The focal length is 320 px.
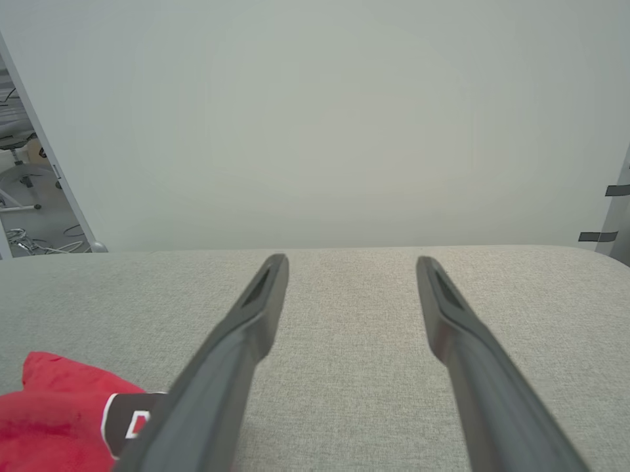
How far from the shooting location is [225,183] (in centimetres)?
70.7

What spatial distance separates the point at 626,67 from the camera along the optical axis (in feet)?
1.423

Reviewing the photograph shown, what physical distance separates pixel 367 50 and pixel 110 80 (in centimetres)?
51.2

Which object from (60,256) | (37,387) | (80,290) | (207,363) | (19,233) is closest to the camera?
(207,363)

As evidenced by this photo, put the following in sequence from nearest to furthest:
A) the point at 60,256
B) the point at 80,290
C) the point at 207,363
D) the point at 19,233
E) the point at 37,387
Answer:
the point at 207,363, the point at 37,387, the point at 80,290, the point at 60,256, the point at 19,233

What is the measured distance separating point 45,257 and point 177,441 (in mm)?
675

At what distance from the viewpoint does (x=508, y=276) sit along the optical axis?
14.46 inches

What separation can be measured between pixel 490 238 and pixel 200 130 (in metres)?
0.618

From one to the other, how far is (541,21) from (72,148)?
95.9 centimetres

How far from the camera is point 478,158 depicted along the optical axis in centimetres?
55.2

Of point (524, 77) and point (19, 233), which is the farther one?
point (19, 233)

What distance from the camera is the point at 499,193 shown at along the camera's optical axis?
0.571 m

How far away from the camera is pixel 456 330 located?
7.5cm

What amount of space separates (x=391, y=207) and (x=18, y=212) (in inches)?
103.00

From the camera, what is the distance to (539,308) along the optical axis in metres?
0.314

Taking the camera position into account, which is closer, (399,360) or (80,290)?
(399,360)

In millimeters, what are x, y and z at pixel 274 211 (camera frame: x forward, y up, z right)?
(711, 53, -87)

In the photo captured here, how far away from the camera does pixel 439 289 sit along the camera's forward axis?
0.287 feet

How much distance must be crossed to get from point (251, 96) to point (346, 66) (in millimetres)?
186

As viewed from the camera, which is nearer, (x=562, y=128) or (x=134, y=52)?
(x=562, y=128)

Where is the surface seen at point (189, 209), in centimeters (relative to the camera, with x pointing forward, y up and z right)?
(76.5, 6.1, -28.7)

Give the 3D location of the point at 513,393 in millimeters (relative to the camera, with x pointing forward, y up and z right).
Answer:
(59, -31, 38)

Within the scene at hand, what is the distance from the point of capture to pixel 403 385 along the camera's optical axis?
25.3cm
